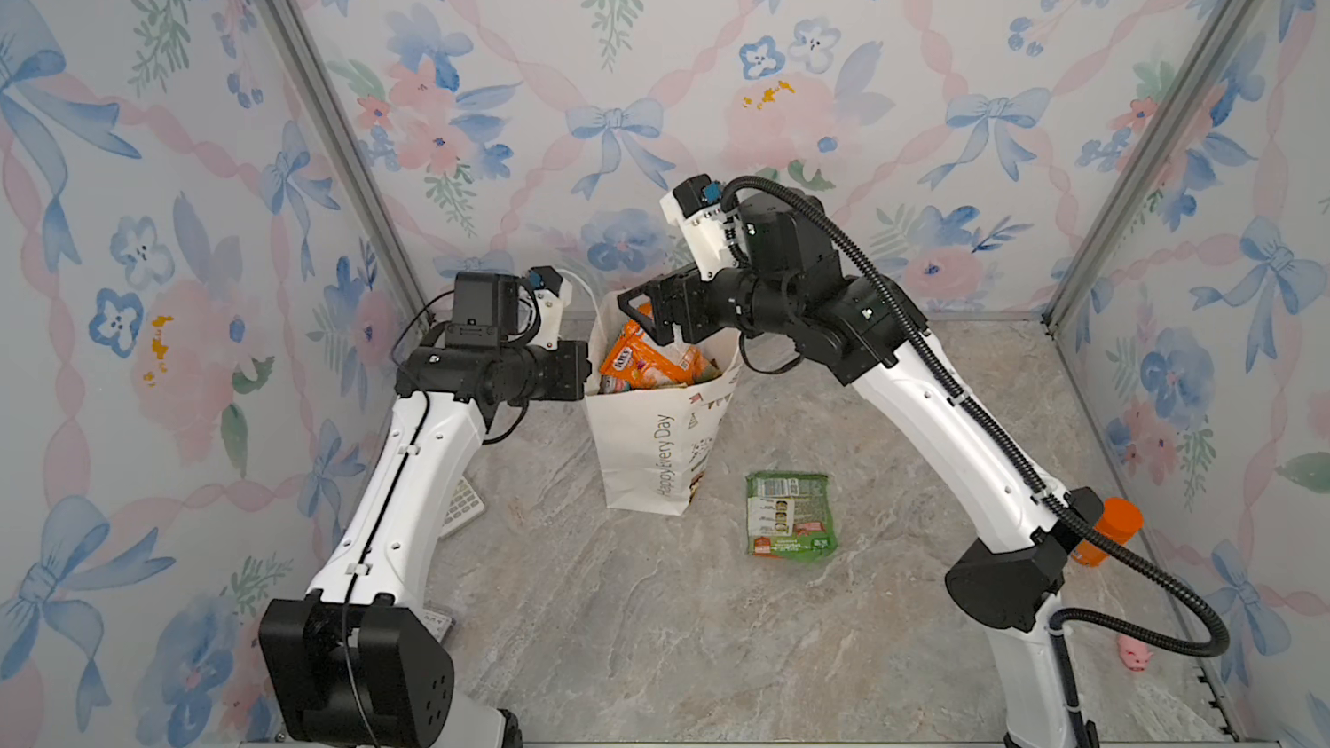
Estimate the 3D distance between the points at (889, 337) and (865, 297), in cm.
3.7
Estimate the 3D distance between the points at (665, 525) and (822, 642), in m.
0.268
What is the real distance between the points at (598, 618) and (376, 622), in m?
0.499
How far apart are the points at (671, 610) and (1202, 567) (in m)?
0.726
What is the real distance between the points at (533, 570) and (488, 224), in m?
0.578
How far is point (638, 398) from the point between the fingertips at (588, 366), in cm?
8.2
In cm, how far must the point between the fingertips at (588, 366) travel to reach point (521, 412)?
13.4
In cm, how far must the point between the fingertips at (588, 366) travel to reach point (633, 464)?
15.3
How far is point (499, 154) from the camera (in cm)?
101.7
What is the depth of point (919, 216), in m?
1.108
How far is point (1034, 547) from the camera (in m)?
0.492
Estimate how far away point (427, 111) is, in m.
0.960
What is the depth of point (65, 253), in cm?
54.4
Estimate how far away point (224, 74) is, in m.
0.765
